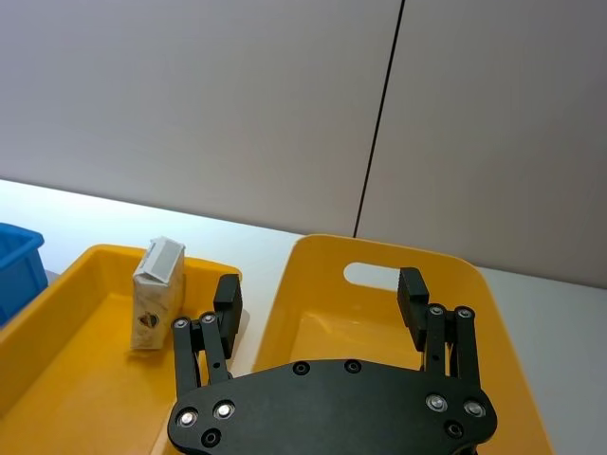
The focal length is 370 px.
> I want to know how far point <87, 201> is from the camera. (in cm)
approximately 61.3 cm
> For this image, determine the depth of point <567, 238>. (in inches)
approximately 20.4 in
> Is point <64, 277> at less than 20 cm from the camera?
no
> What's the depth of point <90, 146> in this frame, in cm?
approximately 58.0 cm
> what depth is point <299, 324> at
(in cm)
approximately 44.4 cm
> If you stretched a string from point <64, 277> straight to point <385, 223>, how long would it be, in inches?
approximately 16.6 in
